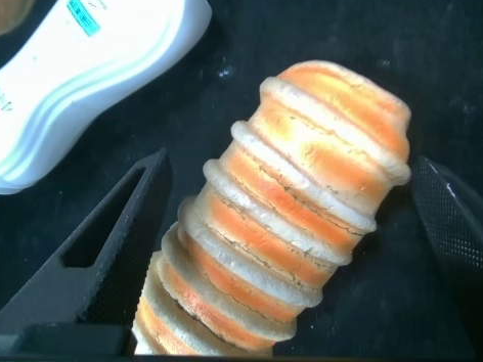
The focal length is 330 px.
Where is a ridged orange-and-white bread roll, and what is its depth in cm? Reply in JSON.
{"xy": [289, 208], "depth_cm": 10.7}
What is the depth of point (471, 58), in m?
0.13
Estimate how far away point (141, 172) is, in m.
0.11
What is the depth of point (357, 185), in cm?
10.6
